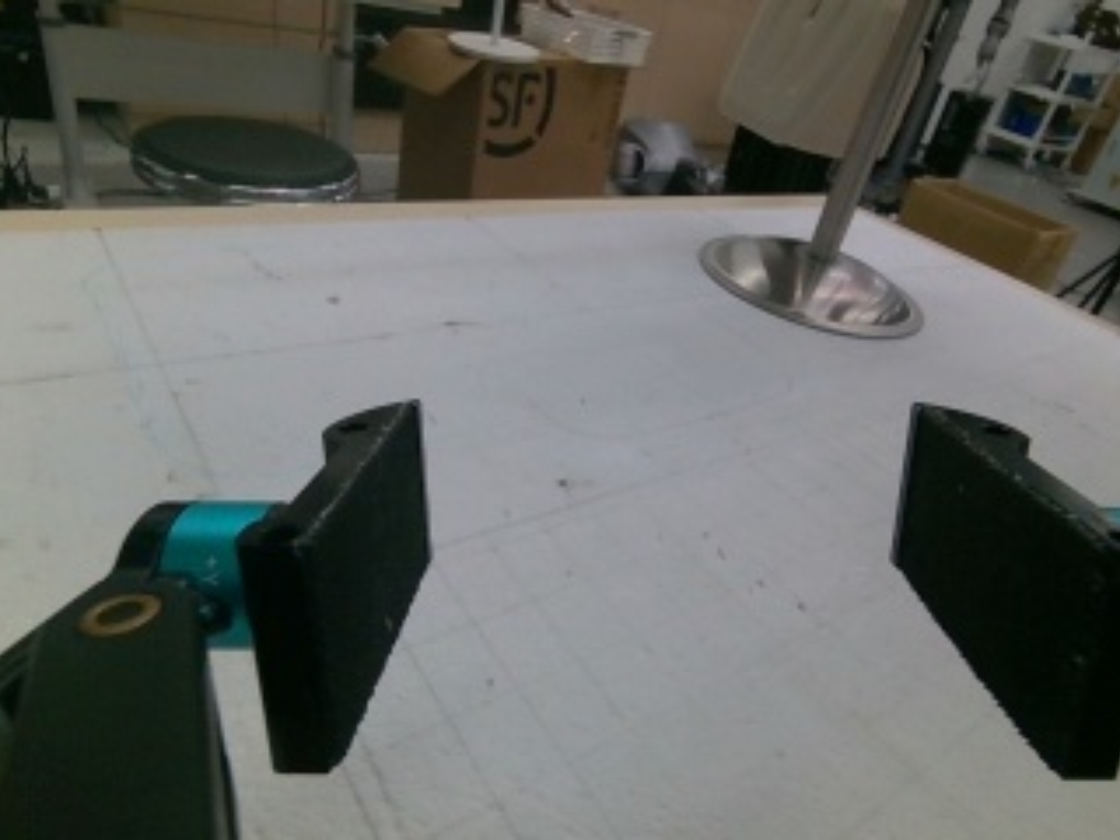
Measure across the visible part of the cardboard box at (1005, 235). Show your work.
True span ≈ 45.1 cm
Edge pixels: (906, 192), (1063, 261)
Apparent span = √((1063 - 906)² + (261 - 192)²) = 171 px
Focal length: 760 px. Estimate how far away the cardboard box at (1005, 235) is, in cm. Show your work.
Depth = focal length × true span / apparent span = 760 × 45.1 / 171 = 200.4 cm
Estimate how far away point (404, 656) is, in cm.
19.7
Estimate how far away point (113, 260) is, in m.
0.338
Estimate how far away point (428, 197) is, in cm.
190.2
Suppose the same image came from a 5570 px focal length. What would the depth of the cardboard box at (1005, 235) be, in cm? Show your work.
Depth = focal length × true span / apparent span = 5570 × 45.1 / 171 = 1469.0 cm
